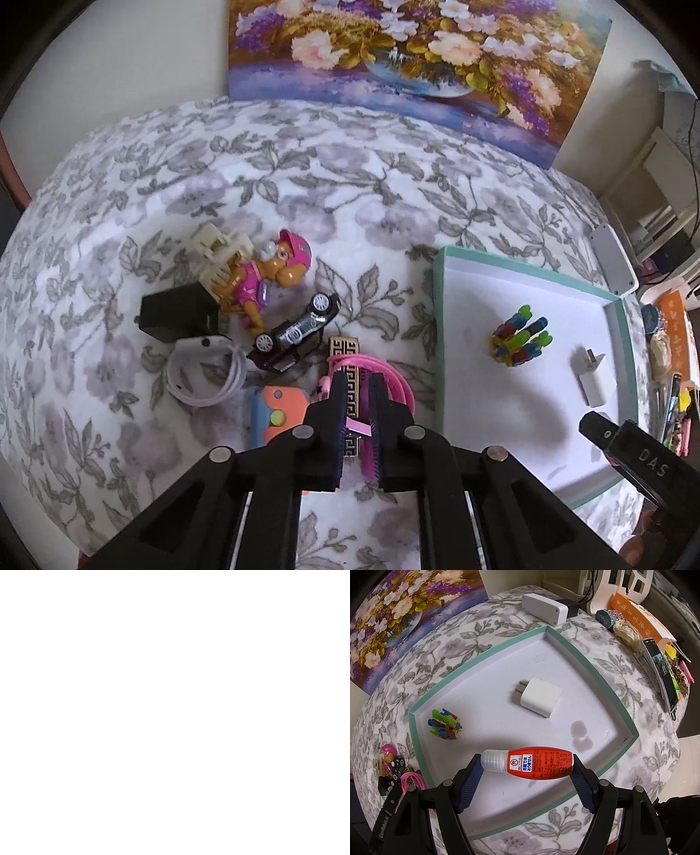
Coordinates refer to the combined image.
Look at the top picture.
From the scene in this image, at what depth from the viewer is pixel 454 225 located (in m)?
0.248

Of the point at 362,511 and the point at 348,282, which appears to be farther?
the point at 348,282

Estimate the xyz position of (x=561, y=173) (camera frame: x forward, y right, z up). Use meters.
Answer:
(0.376, 0.423, 0.277)

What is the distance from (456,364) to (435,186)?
0.201 meters

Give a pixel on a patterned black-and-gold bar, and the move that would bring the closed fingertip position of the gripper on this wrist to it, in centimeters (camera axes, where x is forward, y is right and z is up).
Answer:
(346, 351), offset (4.6, -0.5, 0.6)

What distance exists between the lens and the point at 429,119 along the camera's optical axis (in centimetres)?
34.1

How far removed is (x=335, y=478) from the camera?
0.061m

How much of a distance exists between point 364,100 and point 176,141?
11.52 inches

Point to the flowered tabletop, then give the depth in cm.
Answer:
(306,175), 25.6 cm

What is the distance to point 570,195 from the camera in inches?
13.58

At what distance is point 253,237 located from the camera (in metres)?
0.220

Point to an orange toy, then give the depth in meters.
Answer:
(280,413), 0.151 meters

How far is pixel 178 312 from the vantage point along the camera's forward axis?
14.6 centimetres

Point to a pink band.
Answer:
(394,382)

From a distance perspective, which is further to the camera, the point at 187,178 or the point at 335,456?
the point at 187,178

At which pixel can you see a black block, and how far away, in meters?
[179,310], 0.146 meters

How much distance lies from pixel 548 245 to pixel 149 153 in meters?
0.572

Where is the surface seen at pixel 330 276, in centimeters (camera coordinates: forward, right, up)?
(21.3, -2.0, 2.5)

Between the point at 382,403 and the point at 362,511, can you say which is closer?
the point at 382,403

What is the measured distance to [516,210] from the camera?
0.285m

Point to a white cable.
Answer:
(205, 373)

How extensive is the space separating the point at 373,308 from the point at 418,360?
0.052m

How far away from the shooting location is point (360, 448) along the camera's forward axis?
0.161 metres
